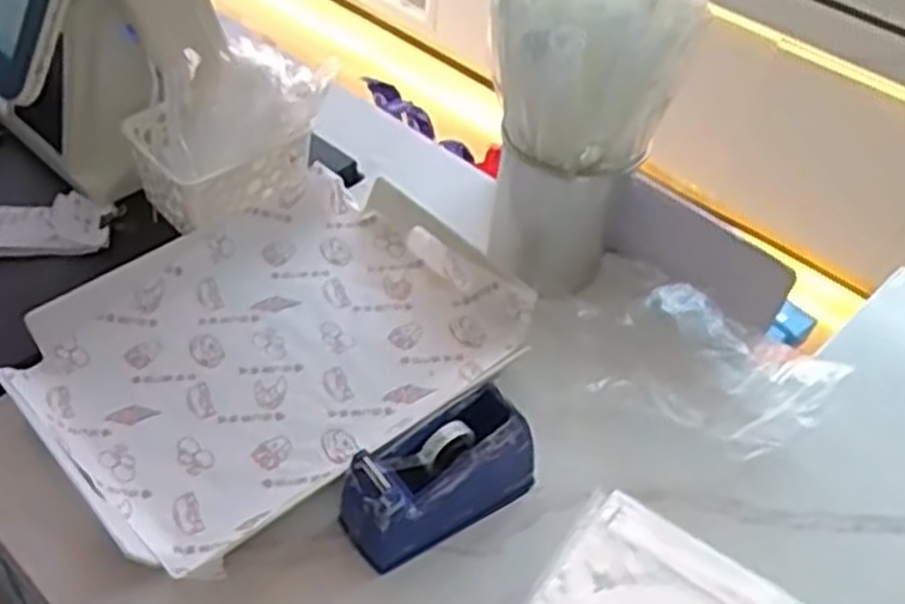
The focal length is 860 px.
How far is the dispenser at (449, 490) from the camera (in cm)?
59.7
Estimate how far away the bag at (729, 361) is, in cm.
67.1
